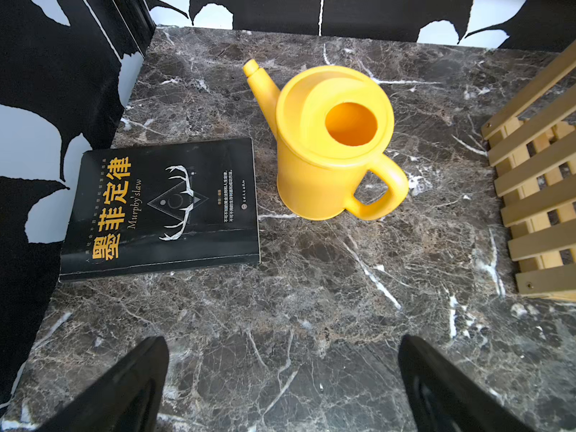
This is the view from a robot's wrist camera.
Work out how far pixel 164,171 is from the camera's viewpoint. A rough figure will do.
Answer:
28 cm
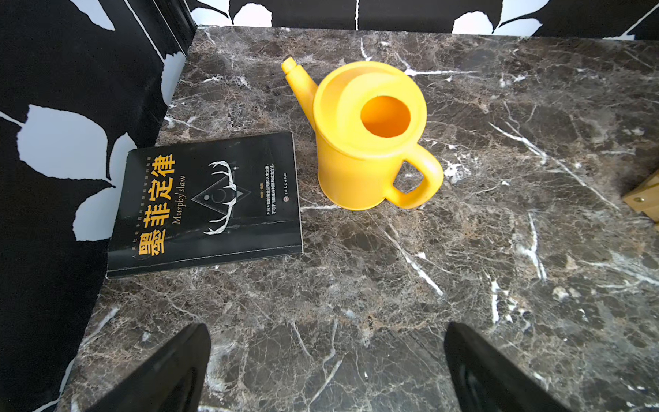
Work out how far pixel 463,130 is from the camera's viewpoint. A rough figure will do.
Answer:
33 cm
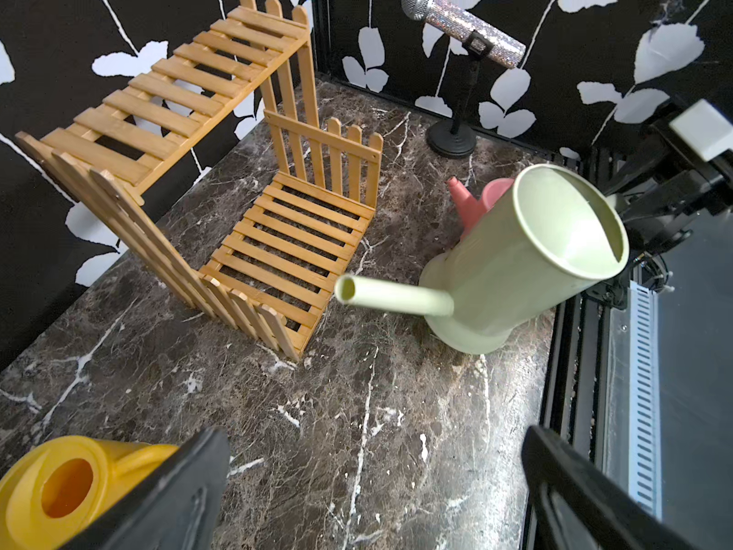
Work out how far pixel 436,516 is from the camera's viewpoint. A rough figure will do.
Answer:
38 cm
